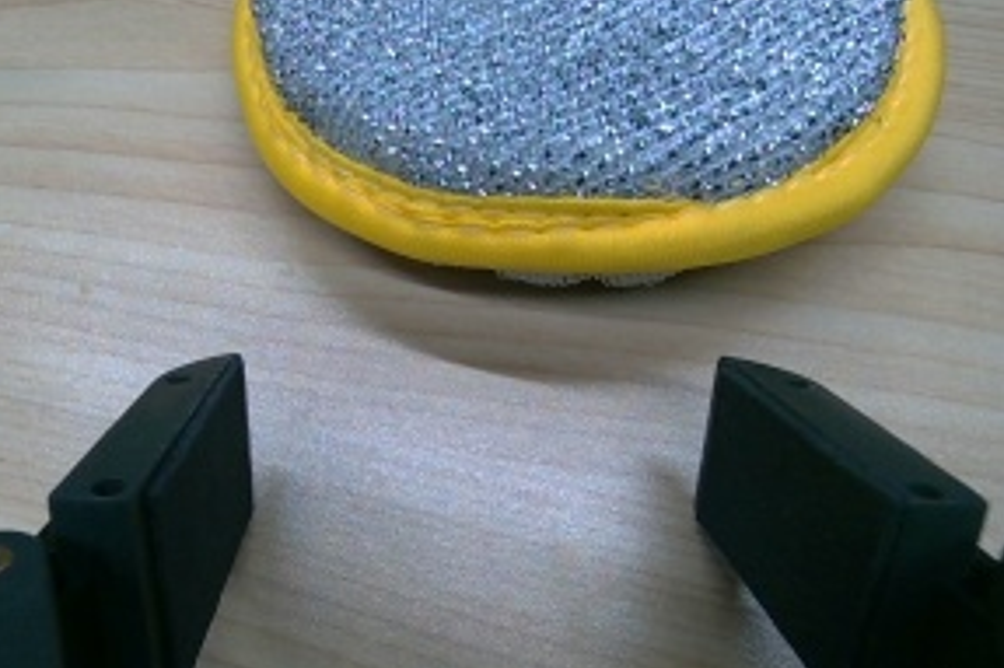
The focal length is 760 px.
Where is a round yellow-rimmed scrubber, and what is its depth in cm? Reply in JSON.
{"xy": [603, 120], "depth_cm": 10.2}
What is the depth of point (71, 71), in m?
0.15
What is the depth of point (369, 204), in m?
0.11
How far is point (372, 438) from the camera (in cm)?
11.1
